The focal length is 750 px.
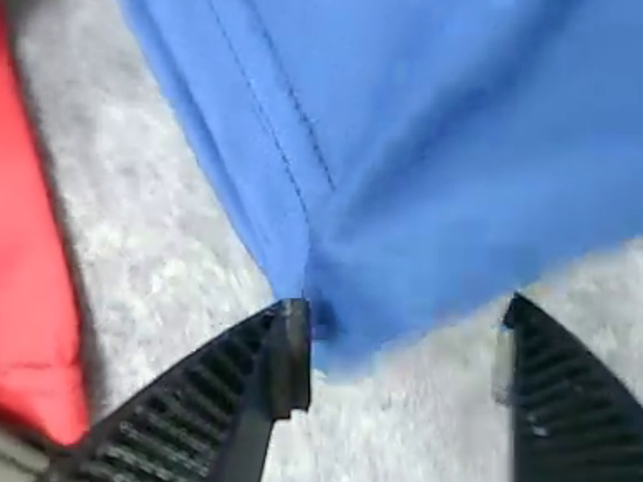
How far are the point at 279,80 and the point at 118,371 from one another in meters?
0.078

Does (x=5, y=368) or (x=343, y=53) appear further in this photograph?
(x=5, y=368)

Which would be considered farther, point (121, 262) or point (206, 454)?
point (121, 262)

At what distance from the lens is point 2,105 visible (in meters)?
0.151

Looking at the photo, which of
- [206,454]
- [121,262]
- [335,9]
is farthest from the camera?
[121,262]

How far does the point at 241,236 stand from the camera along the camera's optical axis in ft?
0.516

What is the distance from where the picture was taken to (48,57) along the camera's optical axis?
0.490 ft

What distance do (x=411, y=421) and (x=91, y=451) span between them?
0.093 metres

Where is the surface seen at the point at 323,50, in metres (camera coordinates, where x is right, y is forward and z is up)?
(0.000, 0.139, 0.036)

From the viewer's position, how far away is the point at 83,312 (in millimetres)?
170

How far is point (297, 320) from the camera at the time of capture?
125mm

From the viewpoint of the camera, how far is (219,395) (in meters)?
0.105

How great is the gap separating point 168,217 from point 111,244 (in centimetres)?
1.4

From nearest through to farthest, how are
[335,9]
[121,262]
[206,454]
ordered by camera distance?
[206,454], [335,9], [121,262]

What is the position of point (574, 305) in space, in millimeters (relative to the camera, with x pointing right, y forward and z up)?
(52, 157, -13)

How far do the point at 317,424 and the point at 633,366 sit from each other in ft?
0.229

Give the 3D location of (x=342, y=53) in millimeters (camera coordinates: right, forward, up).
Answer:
(4, 138, 35)

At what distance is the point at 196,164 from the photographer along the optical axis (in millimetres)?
154

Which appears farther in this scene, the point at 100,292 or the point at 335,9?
the point at 100,292

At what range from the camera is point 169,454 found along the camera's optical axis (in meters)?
0.093

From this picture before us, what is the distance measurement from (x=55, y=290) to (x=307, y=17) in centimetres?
7.9

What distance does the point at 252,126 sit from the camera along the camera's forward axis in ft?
0.479
